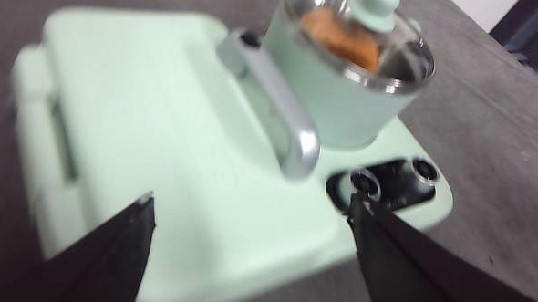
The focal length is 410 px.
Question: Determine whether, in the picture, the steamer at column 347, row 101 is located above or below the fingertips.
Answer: above

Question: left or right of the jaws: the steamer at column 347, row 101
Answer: right

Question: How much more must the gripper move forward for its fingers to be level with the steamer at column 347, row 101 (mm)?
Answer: 220

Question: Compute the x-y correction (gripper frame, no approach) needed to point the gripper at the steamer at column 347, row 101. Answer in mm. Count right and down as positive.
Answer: 78, 45

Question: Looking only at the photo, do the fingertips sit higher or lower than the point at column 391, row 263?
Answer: higher

